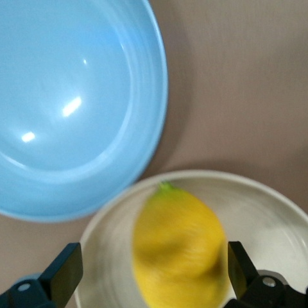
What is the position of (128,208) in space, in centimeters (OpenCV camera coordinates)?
(-2.0, 4.4, 20.0)

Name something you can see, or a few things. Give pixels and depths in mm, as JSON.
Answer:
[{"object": "lemon", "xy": [180, 251], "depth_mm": 151}]

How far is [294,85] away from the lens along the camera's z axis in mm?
155

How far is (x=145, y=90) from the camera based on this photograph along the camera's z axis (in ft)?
0.576

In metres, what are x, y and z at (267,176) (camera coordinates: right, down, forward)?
(0.082, 0.016, 0.173)

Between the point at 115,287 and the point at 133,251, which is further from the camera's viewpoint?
the point at 115,287

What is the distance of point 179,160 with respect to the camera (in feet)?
0.608

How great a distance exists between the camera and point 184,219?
0.516 ft

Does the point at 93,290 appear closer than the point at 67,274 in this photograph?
No

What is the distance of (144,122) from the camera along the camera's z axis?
0.592 feet

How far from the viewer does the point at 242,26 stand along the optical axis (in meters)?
0.154

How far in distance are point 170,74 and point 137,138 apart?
0.051 meters

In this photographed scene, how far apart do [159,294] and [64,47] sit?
18.0 cm

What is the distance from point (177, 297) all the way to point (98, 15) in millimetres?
192

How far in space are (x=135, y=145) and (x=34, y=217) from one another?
0.325 feet

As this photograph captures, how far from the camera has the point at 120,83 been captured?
0.582 ft

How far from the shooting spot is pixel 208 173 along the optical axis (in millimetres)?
173

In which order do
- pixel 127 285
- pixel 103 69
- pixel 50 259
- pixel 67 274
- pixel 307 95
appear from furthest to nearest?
pixel 50 259
pixel 127 285
pixel 103 69
pixel 307 95
pixel 67 274
